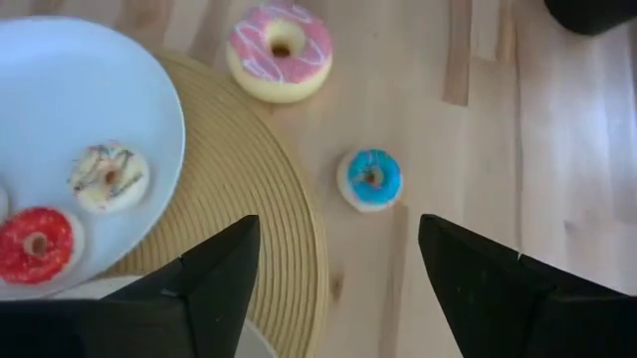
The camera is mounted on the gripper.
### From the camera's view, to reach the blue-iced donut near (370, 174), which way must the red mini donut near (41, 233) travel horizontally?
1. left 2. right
2. right

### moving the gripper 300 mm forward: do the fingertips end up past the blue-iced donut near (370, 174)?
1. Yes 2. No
1. Yes

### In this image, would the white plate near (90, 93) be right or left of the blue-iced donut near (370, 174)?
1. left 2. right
1. left

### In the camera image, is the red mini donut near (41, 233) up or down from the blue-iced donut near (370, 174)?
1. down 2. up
1. down

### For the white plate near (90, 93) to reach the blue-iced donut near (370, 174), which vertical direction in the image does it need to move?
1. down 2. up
1. down

